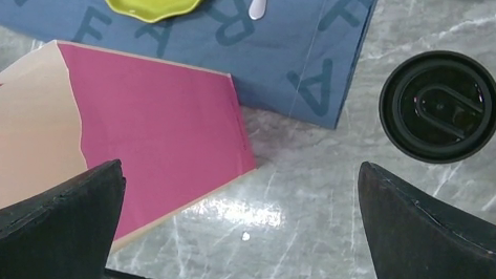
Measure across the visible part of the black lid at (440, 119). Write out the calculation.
Physical size ≈ 8.7 cm
Edge pixels: (440, 51), (440, 163)
Apparent size = 163 - 51 = 112 px
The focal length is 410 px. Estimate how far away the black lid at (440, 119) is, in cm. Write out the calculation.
Distance = focal length * physical size / apparent size = 410 * 8.7 / 112 = 31.8 cm
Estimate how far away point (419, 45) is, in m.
0.41
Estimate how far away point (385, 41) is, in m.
0.42
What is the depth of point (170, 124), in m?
0.29
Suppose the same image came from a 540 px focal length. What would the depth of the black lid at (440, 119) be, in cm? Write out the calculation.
Distance = focal length * physical size / apparent size = 540 * 8.7 / 112 = 41.9 cm
